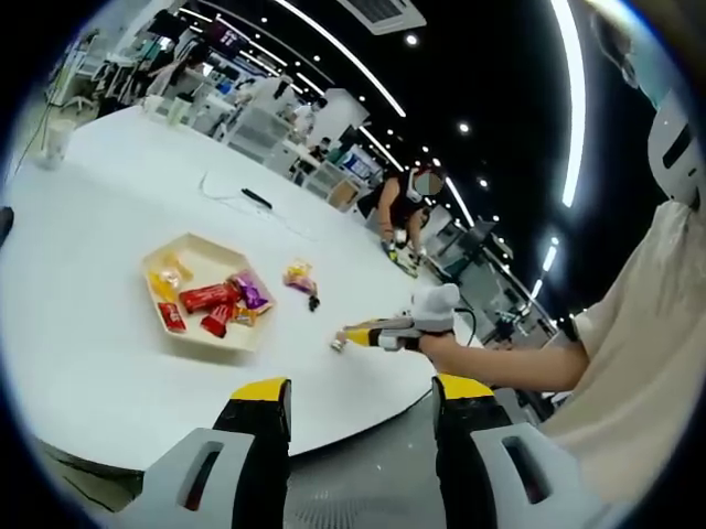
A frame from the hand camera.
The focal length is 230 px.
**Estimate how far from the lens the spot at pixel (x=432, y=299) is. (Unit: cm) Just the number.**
33.4

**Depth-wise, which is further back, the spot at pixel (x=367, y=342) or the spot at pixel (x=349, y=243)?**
spot at pixel (x=349, y=243)

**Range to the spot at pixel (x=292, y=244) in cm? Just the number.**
63.4

